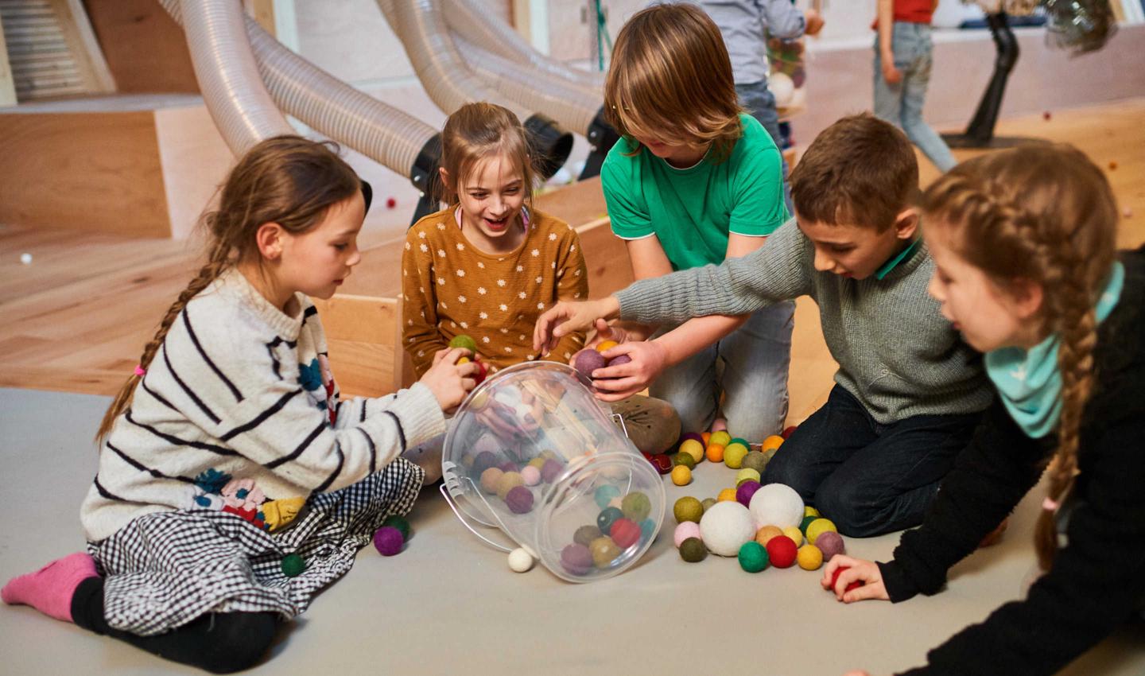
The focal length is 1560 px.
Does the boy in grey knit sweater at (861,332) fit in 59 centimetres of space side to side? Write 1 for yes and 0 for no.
1

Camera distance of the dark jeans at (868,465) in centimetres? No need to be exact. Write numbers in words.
Two hundred fourteen centimetres.

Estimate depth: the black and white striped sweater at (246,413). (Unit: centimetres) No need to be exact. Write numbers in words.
One hundred ninety-four centimetres.

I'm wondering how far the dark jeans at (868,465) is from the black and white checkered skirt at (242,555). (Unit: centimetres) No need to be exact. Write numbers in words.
Eighty-four centimetres.

